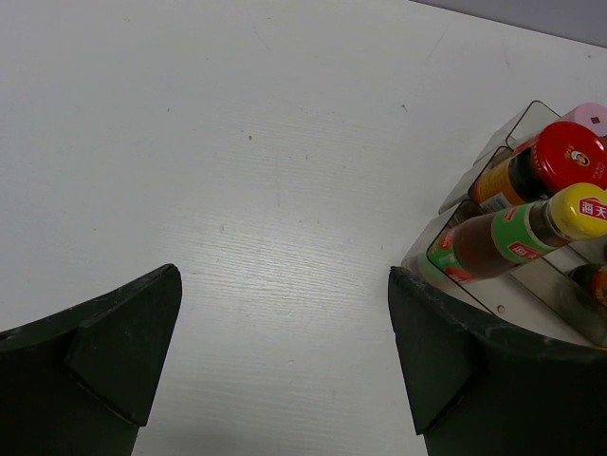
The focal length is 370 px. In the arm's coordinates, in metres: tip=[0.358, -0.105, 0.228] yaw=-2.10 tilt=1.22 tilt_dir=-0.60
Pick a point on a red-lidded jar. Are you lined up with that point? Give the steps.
Red-lidded jar: pixel (565, 156)
Going straight down, the gripper lands at: (250, 321)
Offset right in the picture ≈ 0.231 m
Offset up in the picture ≈ 0.116 m
Picture right, in the arm's axes = (cos(yaw), sin(yaw)) = (cos(-2.10), sin(-2.10)) = (-0.505, -0.863)
Picture up, in the arm's axes = (-sin(yaw), cos(yaw)) = (0.863, -0.505)
Move = offset right · picture right + offset up · picture up = 0.231 · (-0.505, -0.863) + 0.116 · (0.863, -0.505) = (-0.017, -0.258) m
Target = tip + move = (0.358, -0.105) + (-0.017, -0.258) = (0.341, -0.363) m
Length of the move = √((-0.017)² + (-0.258)²) = 0.259 m
Lined up (within 0.02 m)? 0.259 ≥ 0.02, so no
